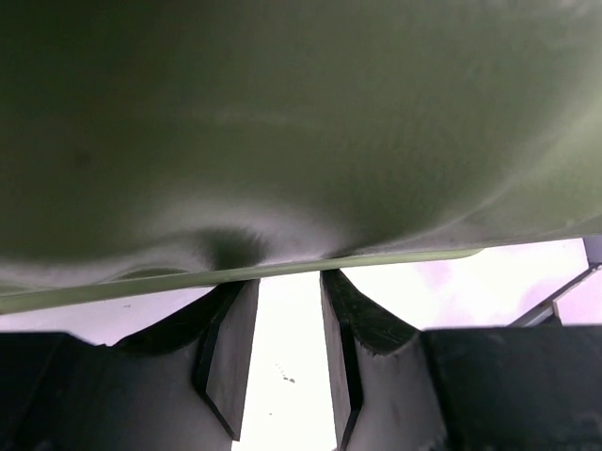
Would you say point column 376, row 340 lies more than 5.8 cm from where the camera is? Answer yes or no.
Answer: yes
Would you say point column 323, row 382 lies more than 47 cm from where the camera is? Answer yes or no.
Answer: no
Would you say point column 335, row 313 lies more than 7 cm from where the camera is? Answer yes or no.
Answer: yes
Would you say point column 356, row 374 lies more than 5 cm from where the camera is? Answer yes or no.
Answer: yes
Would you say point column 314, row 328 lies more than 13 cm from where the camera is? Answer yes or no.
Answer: yes
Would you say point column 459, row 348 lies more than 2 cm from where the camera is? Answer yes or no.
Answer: yes
